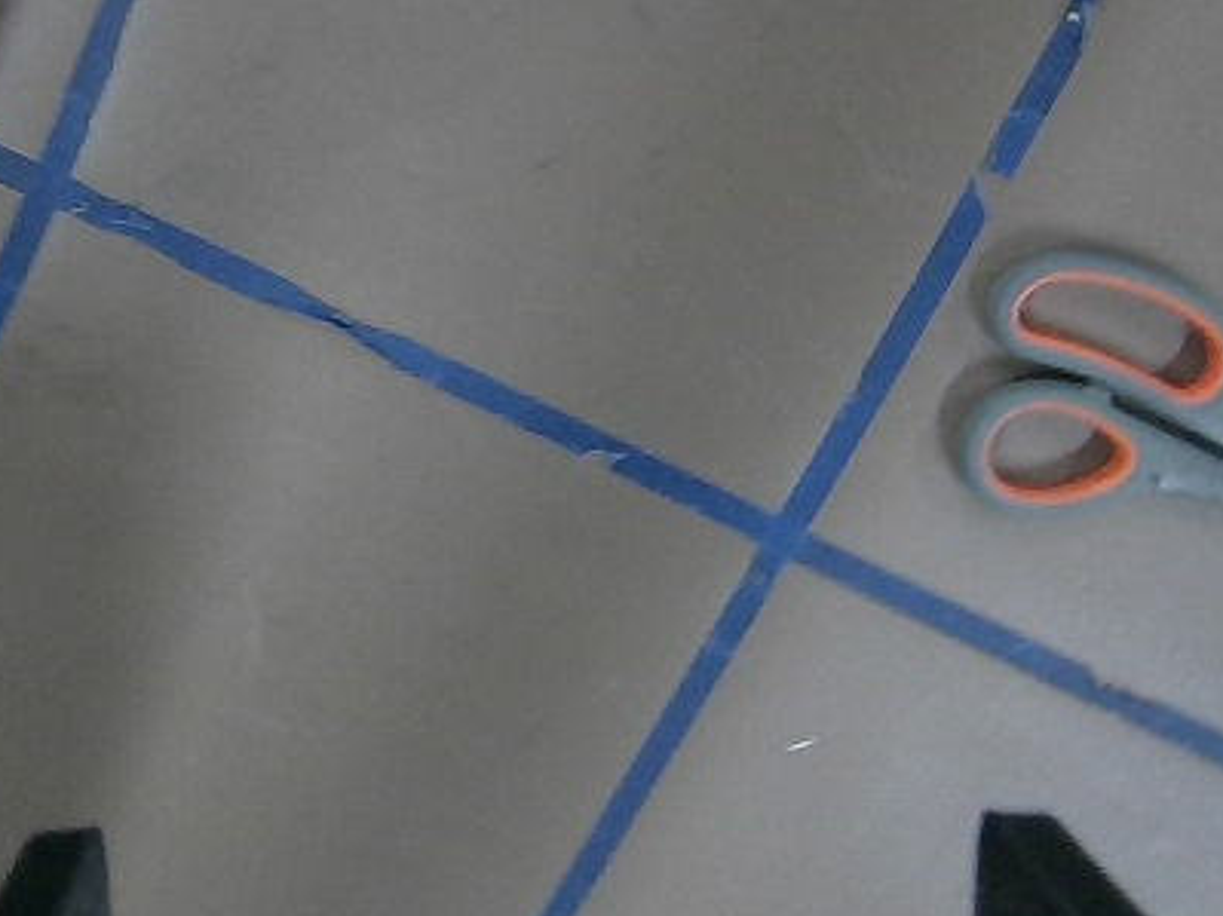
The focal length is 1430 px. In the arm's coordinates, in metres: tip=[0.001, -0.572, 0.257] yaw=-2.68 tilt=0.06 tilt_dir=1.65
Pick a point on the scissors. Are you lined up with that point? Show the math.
Scissors: pixel (1178, 424)
Spot straight below the gripper: (488, 392)
Error right in the image ≈ 0.196 m
Error up in the image ≈ -0.012 m
Image right, in the arm's axes = (cos(yaw), sin(yaw)) = (cos(-2.68), sin(-2.68)) = (-0.895, -0.445)
Image up, in the arm's axes = (-sin(yaw), cos(yaw)) = (0.445, -0.895)
Move = error right × image right + error up × image up = 0.196 × (-0.895, -0.445) + (-0.012) × (0.445, -0.895) = (-0.181, -0.076) m
Goal = tip + move = (0.001, -0.572) + (-0.181, -0.076) = (-0.180, -0.648) m
Distance to move = √((-0.181)² + (-0.076)²) = 0.196 m
Lined up (within 0.02 m)? 0.196 ≥ 0.02, so no
